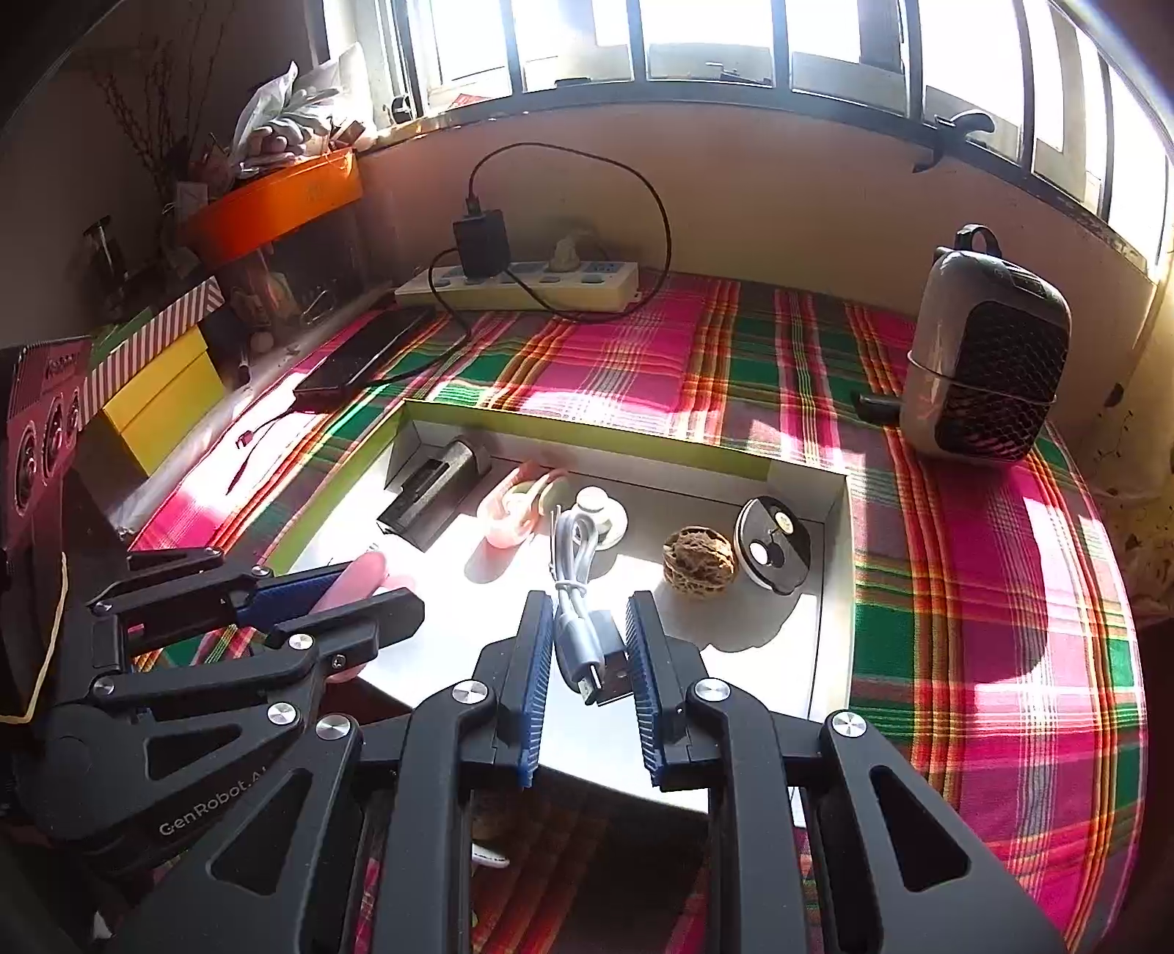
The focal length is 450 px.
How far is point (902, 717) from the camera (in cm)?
13.3
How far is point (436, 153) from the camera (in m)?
0.417
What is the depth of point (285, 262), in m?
0.406
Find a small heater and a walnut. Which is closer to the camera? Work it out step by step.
Small heater: at (955, 409), depth: about 18.9 cm
Walnut: at (698, 558), depth: about 16.9 cm
Comparison: 16.9 < 18.9
Closer: walnut
